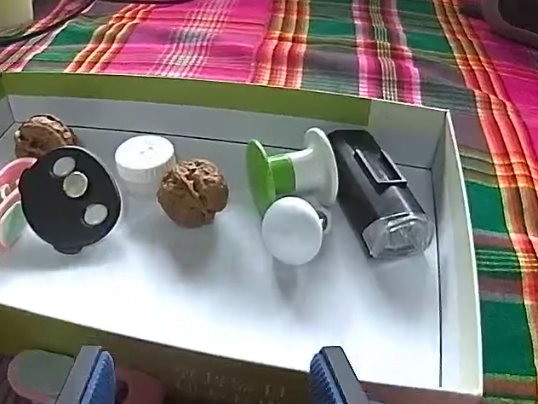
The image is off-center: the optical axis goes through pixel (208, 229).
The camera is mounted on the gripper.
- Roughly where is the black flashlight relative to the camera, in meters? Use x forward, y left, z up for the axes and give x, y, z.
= (0.202, -0.069, 0.015)
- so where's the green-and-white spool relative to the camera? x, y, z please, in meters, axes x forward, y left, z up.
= (0.211, -0.034, 0.024)
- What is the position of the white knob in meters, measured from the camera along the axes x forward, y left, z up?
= (0.196, -0.033, -0.001)
